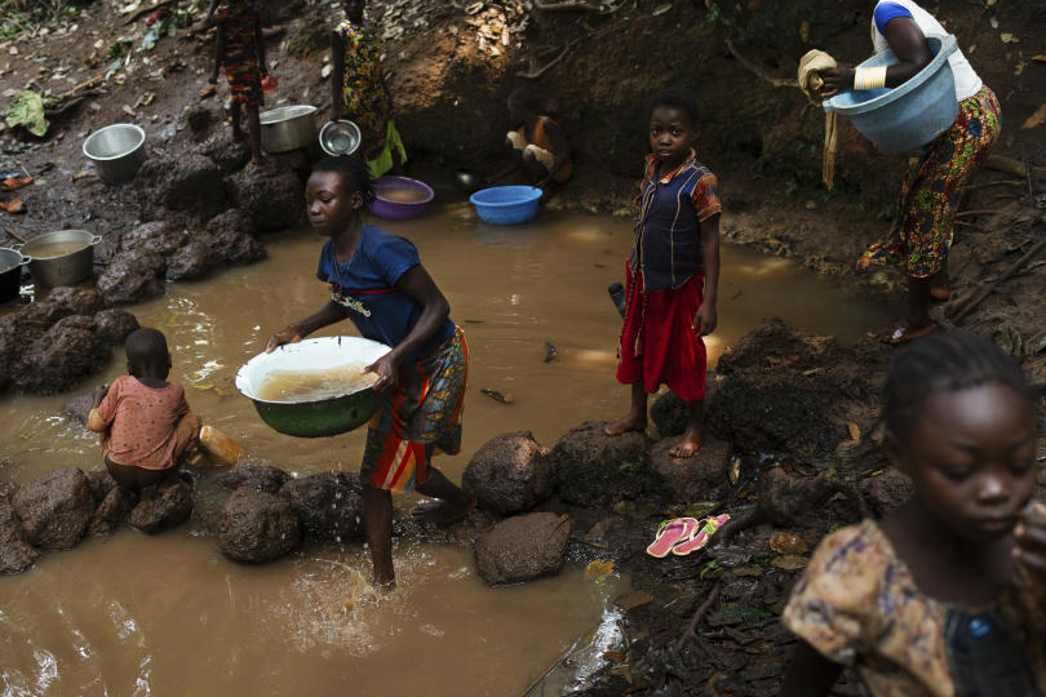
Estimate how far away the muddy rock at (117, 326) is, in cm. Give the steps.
Endpoints: (95, 314), (123, 344)
Real size ~ 25.4 cm
Size in pixels = sqrt((123 - 95)**2 + (344 - 314)**2) = 41 px
Focal length ~ 860 px
Distance from the camera = focal length * real size / size in pixels = 860 * 25.4 / 41 = 532.8 cm
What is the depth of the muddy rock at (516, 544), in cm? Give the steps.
Endpoints: (473, 557), (569, 540)
Real size ~ 37.5 cm
Size in pixels = sqrt((569 - 473)**2 + (557 - 540)**2) = 97 px
Distance from the camera = focal length * real size / size in pixels = 860 * 37.5 / 97 = 332.5 cm
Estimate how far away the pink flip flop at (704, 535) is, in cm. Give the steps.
Endpoints: (678, 556), (725, 514)
Real size ~ 23.9 cm
Size in pixels = sqrt((725 - 678)**2 + (556 - 514)**2) = 63 px
Distance from the camera = focal length * real size / size in pixels = 860 * 23.9 / 63 = 326.3 cm
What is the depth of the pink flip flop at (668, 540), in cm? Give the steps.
Endpoints: (648, 555), (694, 517)
Real size ~ 22.9 cm
Size in pixels = sqrt((694 - 648)**2 + (555 - 517)**2) = 60 px
Distance from the camera = focal length * real size / size in pixels = 860 * 22.9 / 60 = 328.2 cm
